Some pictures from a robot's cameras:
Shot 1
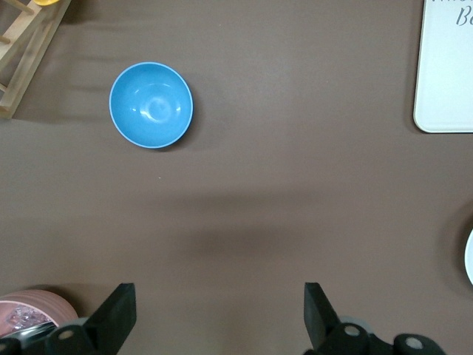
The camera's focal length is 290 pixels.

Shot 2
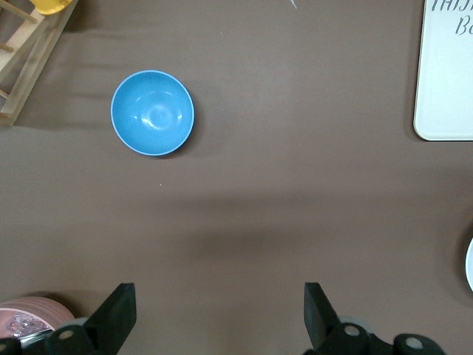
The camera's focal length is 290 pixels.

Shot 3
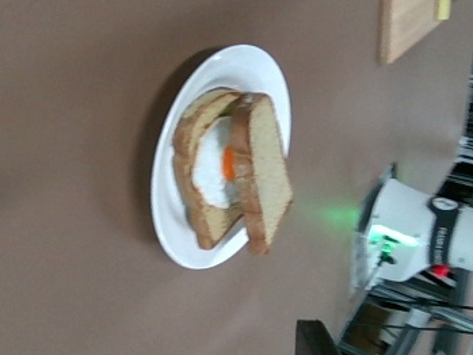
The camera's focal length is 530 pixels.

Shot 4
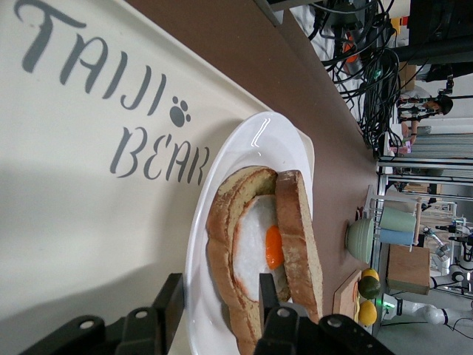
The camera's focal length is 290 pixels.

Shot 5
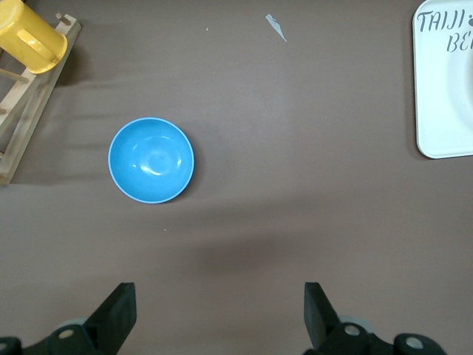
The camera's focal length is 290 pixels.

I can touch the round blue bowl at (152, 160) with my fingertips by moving 13.8 cm to the left, 6.9 cm up and 32.9 cm forward.
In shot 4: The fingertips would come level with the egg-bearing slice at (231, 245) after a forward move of 2.4 cm.
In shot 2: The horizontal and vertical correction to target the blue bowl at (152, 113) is 14.2 cm to the left and 15.0 cm up.
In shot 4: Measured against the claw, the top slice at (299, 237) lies right.
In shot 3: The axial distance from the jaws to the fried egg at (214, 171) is 33.2 cm.
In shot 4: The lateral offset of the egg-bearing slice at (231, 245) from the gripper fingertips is 0.5 cm to the right.
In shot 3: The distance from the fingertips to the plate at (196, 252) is 35.7 cm.
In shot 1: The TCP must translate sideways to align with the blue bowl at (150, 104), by 14.3 cm to the left.
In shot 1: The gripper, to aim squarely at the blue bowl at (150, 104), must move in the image up.
